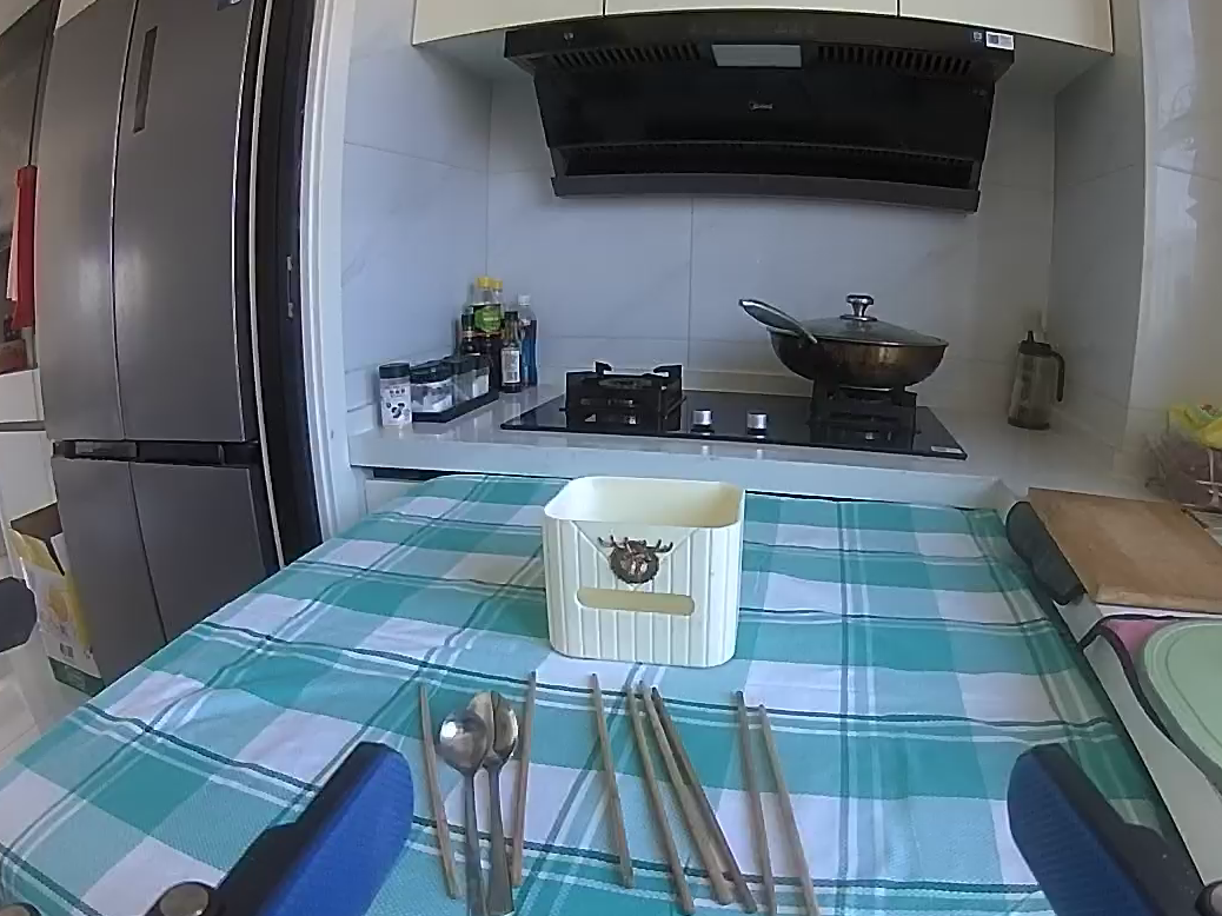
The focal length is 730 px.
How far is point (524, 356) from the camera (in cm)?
153.7
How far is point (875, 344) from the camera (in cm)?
110.9
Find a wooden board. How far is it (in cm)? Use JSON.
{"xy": [1147, 553], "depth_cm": 64.3}
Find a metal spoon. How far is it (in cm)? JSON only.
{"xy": [460, 735], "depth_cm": 46.3}
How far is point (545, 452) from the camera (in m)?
1.061
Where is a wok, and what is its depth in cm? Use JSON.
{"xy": [852, 346], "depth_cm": 111.1}
